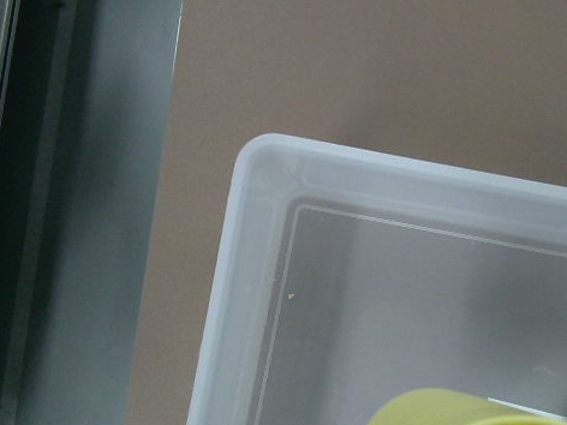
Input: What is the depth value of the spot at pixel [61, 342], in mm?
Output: 1092 mm
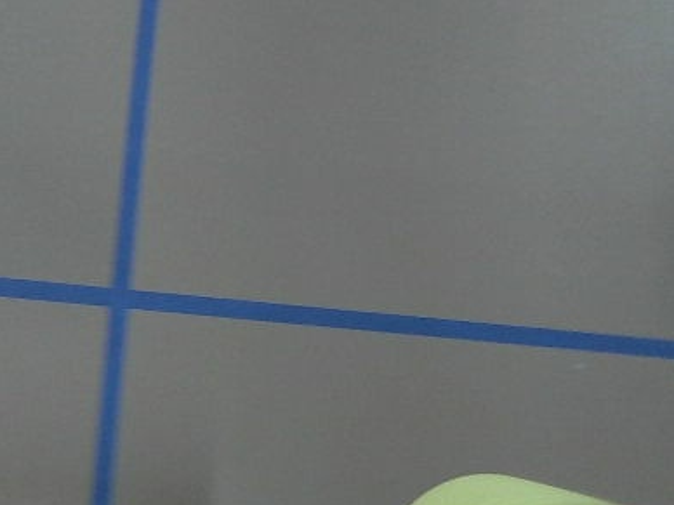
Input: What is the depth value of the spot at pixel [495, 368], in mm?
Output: 427 mm
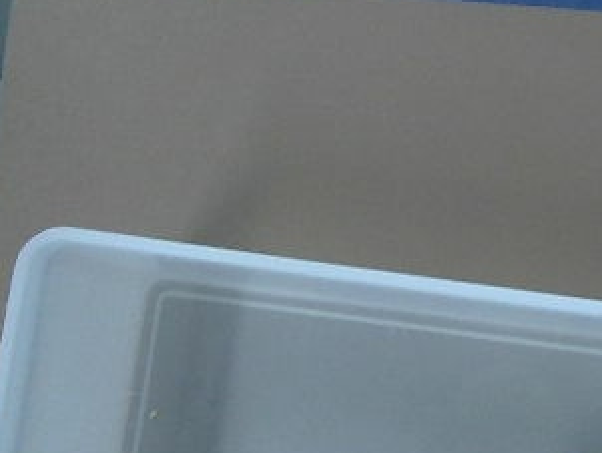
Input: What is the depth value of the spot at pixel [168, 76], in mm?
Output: 419 mm
